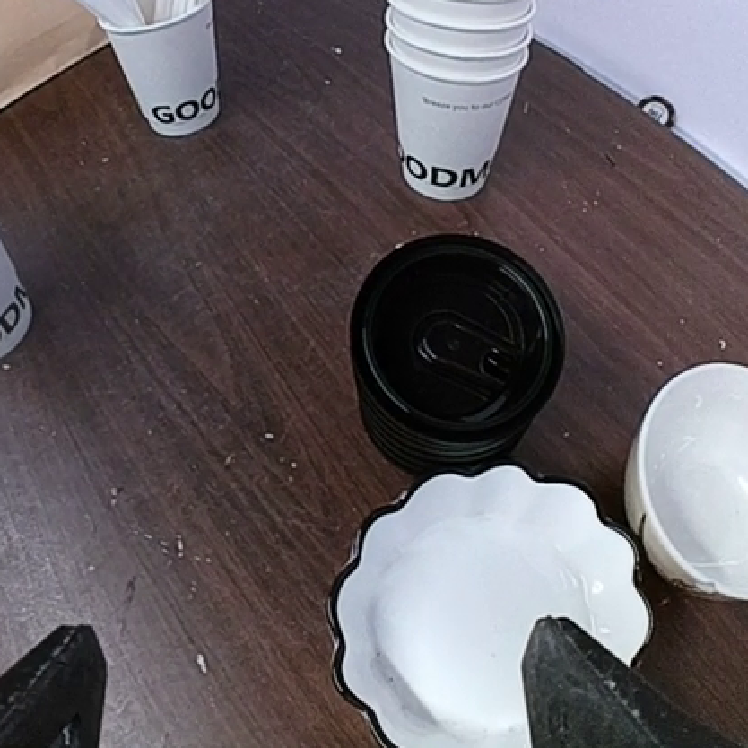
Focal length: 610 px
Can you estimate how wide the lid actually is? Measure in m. 0.089 m wide.
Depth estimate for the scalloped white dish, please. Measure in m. Its depth is about 0.265 m.
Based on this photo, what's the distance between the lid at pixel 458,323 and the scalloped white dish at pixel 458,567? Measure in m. Estimated: 0.114 m.
